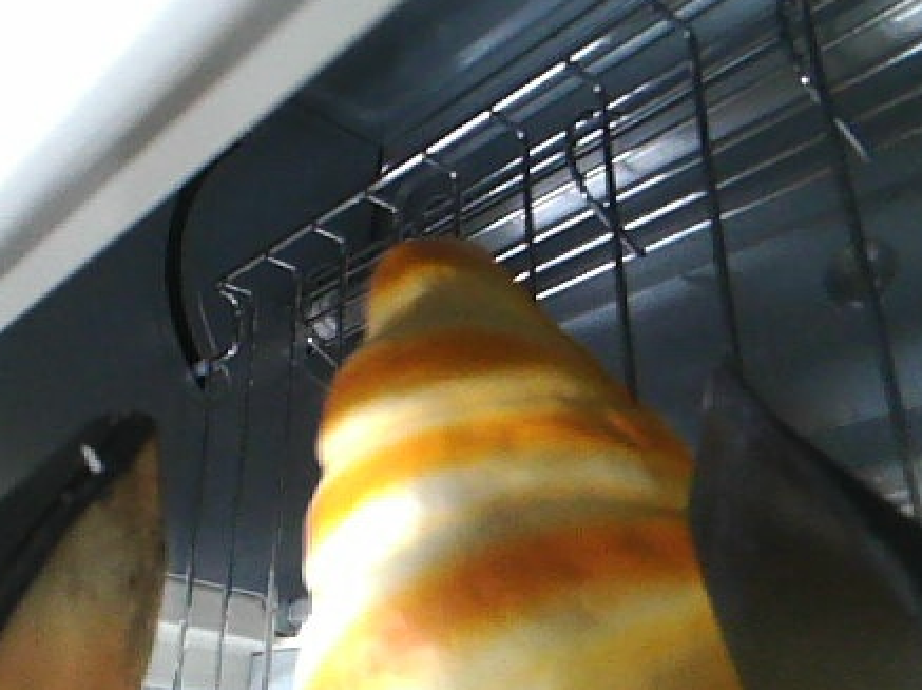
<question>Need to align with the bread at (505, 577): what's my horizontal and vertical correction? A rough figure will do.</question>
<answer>right: 0.01m, down: 0.02m</answer>
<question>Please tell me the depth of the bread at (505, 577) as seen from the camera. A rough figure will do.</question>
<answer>approximately 0.13m</answer>
